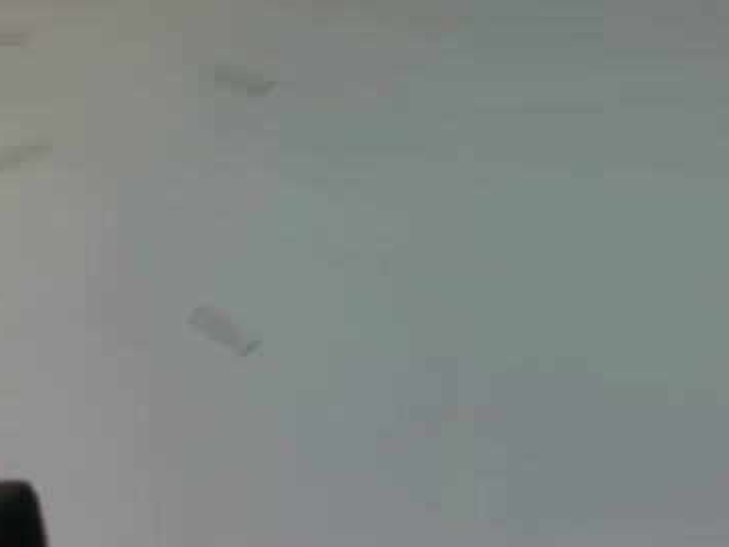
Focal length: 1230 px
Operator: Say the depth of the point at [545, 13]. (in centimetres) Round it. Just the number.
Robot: 59
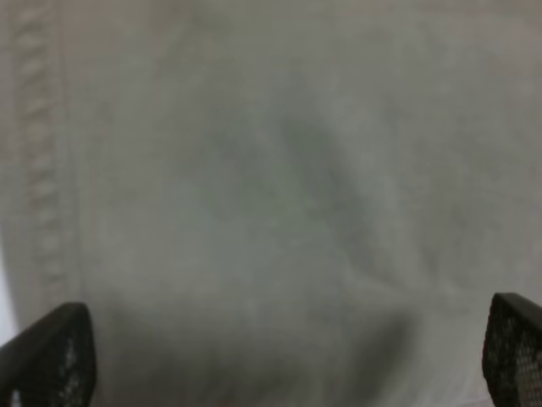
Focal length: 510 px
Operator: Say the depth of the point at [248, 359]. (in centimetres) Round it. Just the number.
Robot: 16
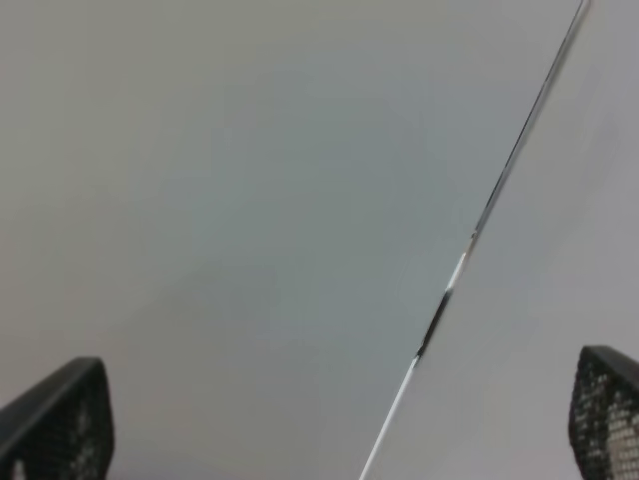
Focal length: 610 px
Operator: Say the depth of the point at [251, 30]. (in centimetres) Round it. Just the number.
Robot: 24
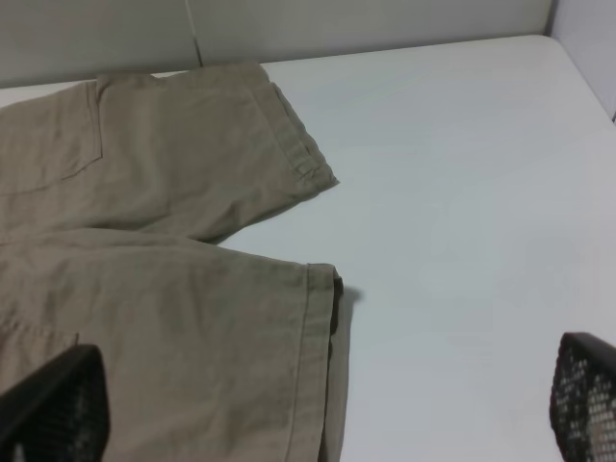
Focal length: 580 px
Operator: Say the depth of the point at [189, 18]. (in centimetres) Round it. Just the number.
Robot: 62
